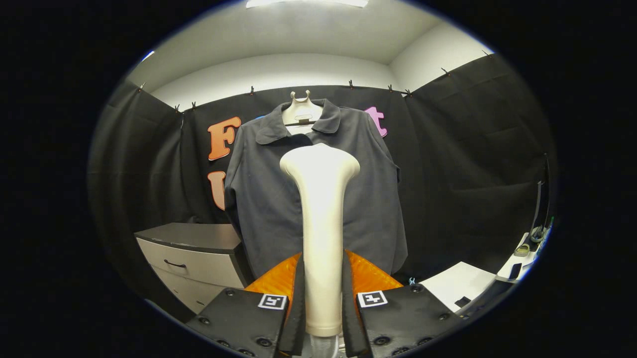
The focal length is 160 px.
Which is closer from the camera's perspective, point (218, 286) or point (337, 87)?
point (218, 286)

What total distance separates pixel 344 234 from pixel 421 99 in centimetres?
139.6

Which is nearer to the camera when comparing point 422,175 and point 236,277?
point 236,277

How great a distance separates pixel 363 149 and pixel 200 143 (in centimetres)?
117.7

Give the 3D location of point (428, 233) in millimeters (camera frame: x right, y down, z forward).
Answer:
(835, 435, 1040)

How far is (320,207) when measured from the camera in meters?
0.140

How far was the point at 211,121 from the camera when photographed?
0.962 m

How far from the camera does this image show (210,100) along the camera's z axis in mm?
1027

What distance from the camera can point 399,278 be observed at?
3.562 ft

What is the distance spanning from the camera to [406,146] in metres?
1.087

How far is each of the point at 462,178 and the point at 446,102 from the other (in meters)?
0.662

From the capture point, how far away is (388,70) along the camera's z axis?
135.4 centimetres

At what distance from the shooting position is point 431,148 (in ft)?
3.343

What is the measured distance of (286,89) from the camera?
1055 mm

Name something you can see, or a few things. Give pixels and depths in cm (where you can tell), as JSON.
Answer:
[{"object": "ceiling light", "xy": [354, 3]}, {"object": "cream-white hanger form", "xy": [301, 112]}, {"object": "dark grey-blue collared shirt", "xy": [268, 199], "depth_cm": 37.2}, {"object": "white ledge", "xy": [520, 258]}, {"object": "cream-white plastic garment steamer", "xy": [321, 223], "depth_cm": 13.3}]

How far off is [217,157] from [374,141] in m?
1.044

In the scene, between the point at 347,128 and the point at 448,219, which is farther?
the point at 448,219

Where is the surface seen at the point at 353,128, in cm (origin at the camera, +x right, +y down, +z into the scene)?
(8.5, -18.1, 42.2)
